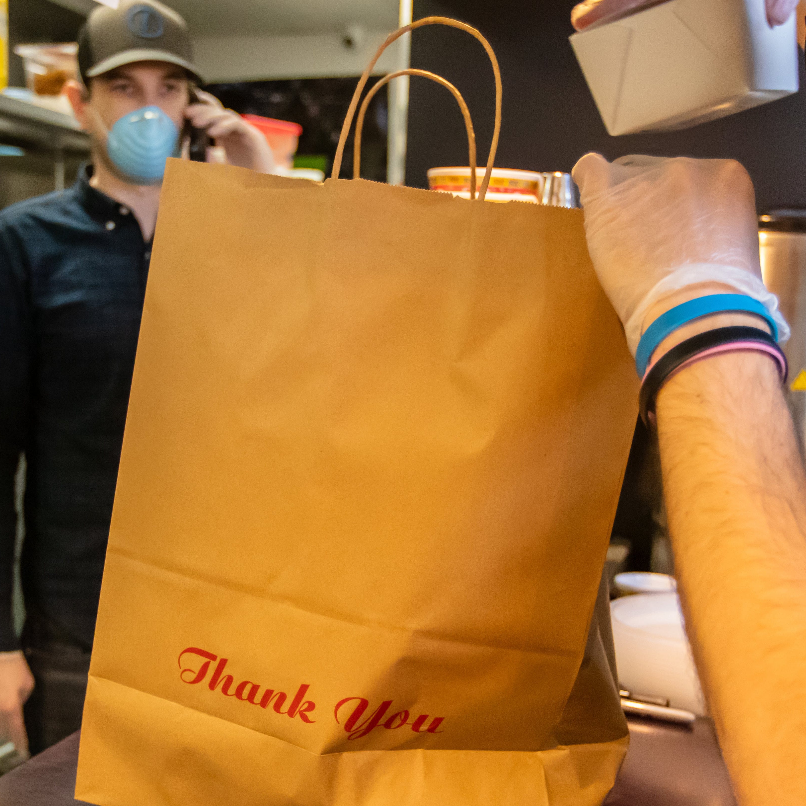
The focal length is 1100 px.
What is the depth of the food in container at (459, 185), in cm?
109.6
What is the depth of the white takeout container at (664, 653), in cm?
118.2
